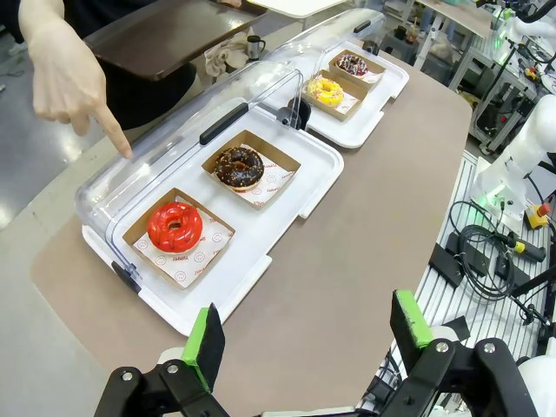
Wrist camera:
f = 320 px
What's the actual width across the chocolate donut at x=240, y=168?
0.090 m
